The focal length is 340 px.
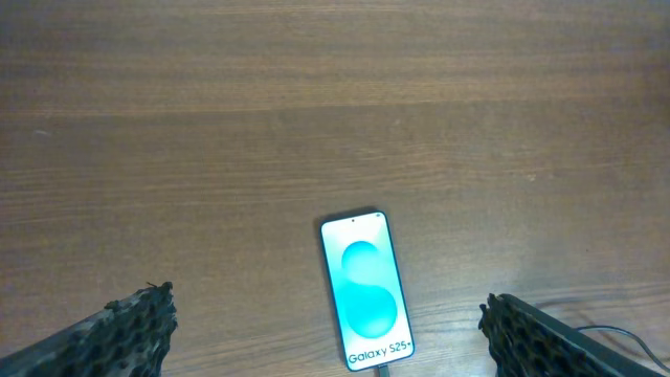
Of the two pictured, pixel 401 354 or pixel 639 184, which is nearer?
pixel 401 354

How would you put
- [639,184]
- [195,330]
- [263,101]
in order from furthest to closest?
[639,184] → [263,101] → [195,330]

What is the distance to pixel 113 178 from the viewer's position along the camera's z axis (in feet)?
1.141

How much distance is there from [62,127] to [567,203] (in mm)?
588

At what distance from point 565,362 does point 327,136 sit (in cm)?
34.2

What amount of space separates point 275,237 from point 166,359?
0.158 m

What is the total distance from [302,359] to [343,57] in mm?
343

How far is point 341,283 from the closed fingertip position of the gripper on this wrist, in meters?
0.273

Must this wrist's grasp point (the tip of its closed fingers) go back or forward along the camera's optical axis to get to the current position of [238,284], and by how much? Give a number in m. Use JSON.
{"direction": "forward", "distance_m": 0.256}

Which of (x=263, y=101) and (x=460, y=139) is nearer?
(x=263, y=101)

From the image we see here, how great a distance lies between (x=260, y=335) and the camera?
1.139 feet

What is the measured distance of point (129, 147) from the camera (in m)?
0.355

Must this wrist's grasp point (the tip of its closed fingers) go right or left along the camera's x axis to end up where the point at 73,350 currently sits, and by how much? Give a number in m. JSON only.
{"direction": "left", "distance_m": 0.047}

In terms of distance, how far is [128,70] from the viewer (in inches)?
14.42

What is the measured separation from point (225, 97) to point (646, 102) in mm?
566

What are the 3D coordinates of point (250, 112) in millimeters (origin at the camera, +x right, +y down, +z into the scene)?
(-95, -86, 381)

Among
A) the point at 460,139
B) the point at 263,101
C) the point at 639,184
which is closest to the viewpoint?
the point at 263,101

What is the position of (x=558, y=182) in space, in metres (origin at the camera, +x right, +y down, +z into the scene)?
(0.284, -0.008, 0.429)

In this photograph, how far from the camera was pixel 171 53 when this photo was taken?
37.6cm

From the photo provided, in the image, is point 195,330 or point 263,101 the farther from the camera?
point 263,101

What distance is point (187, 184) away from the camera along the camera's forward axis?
14.11 inches

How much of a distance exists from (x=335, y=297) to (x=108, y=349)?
0.302m

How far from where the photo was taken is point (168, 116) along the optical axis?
366 millimetres

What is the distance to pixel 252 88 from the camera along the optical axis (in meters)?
0.385

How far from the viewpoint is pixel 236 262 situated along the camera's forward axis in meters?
0.354

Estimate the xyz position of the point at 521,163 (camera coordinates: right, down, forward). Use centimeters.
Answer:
(23.4, -3.2, 42.5)

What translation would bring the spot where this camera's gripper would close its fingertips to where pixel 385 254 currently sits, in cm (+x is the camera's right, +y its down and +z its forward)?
(5.6, 3.8, 27.6)
